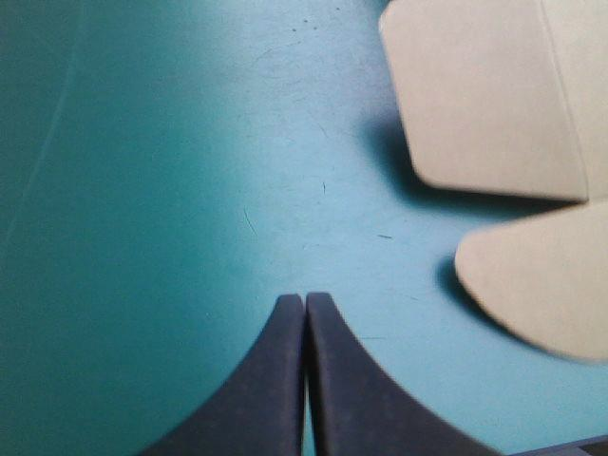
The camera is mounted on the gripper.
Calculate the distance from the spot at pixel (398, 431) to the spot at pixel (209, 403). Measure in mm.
approx 29mm
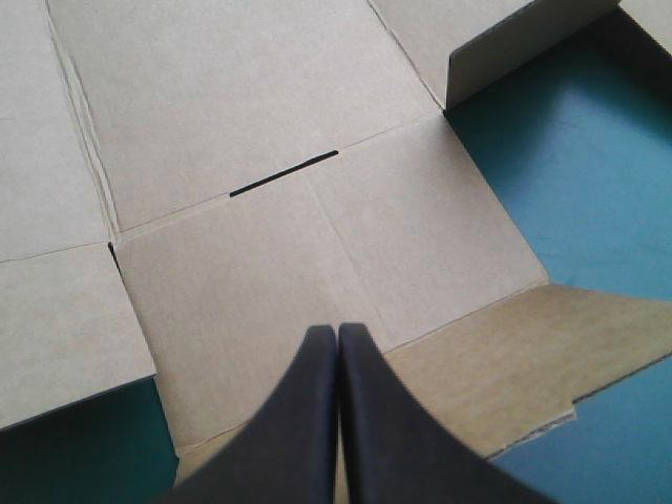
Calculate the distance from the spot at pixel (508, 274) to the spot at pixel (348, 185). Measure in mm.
approx 89mm
